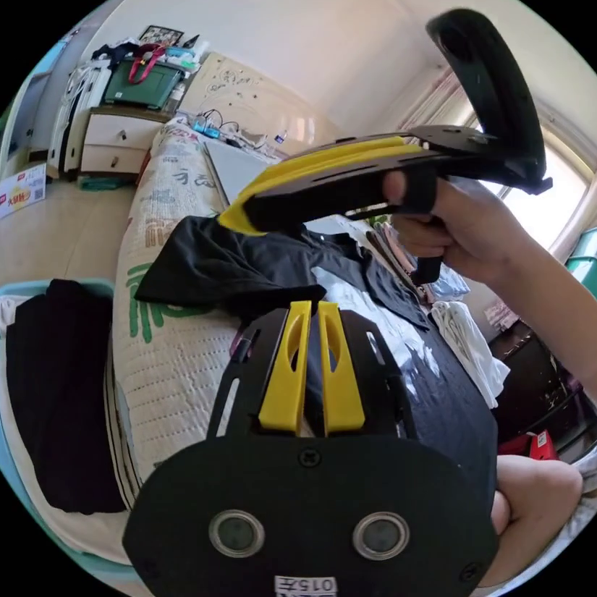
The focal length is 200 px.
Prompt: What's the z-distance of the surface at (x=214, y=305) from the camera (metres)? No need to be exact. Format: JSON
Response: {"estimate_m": 0.22}

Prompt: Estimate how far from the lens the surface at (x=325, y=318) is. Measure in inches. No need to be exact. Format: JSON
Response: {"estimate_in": 4}

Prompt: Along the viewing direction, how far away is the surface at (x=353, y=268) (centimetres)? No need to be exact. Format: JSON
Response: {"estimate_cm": 49}

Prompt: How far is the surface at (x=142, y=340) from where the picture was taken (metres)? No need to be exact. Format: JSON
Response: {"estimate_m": 0.16}

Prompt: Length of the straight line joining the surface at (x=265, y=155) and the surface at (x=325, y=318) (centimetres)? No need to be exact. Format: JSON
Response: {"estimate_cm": 182}

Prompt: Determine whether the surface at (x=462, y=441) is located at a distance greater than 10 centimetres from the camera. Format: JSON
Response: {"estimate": true}

